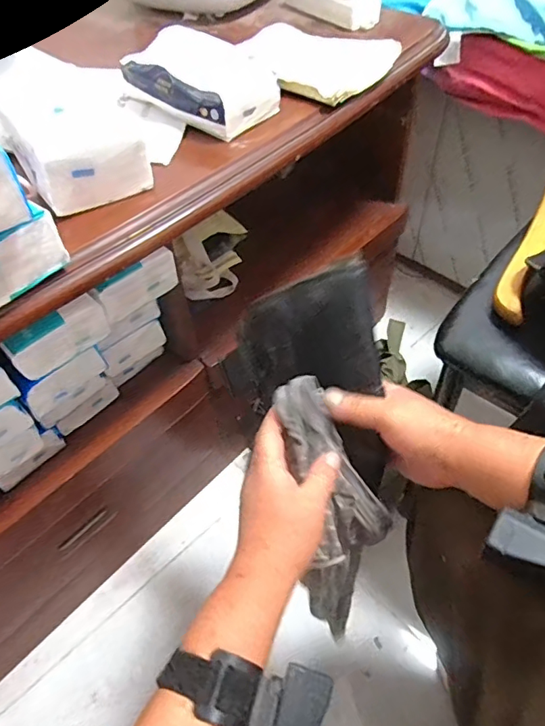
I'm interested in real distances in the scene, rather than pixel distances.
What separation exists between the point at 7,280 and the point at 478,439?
0.349 meters

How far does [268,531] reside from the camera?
1.121 feet

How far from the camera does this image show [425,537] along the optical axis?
16.05 inches

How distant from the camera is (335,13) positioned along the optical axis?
0.681 meters

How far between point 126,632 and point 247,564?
0.519m

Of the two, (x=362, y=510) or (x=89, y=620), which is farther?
(x=89, y=620)

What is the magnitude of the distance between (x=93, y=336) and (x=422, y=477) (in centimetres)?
32.4

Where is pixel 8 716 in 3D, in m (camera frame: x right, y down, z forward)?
(-0.359, 0.481, 0.687)

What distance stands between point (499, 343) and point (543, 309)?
0.172ft

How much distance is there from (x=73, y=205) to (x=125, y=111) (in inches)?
7.16

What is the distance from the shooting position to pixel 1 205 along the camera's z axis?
309 millimetres

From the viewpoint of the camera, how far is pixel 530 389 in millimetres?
486

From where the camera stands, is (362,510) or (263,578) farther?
(362,510)

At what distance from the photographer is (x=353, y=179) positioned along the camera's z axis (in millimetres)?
894

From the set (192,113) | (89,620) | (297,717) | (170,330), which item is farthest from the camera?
(89,620)

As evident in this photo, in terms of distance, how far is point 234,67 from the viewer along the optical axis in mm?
499

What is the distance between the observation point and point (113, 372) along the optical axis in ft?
2.015

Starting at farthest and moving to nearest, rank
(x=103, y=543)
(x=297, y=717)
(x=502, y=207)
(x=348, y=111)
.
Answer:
(x=502, y=207)
(x=103, y=543)
(x=348, y=111)
(x=297, y=717)

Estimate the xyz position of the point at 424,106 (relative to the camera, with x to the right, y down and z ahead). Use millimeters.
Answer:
(286, -483, 951)

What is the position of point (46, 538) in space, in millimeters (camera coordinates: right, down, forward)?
(-321, 249, 718)

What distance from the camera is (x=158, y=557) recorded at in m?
0.797

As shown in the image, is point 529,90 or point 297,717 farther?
point 529,90

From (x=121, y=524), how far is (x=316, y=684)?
2.018 feet
